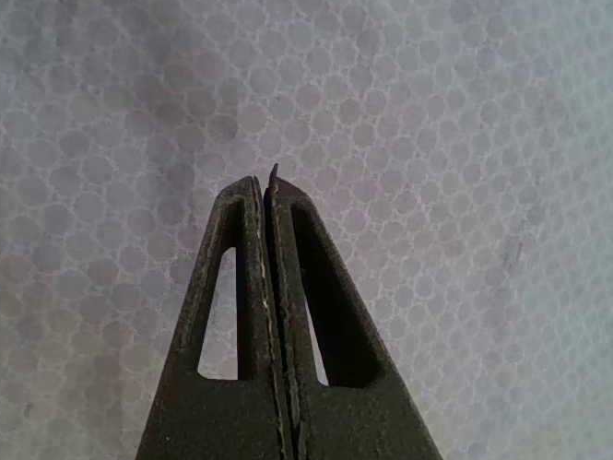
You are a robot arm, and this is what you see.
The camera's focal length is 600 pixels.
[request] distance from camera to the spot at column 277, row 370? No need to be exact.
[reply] About 8 centimetres from the camera.
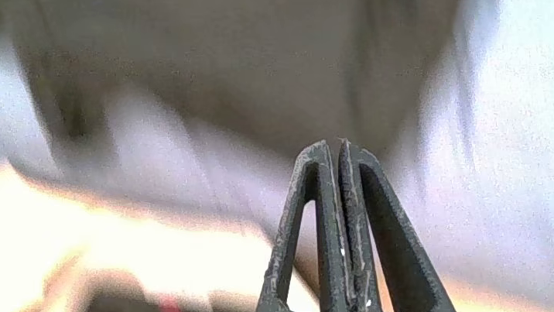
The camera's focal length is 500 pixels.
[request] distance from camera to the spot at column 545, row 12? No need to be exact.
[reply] About 29 centimetres from the camera.
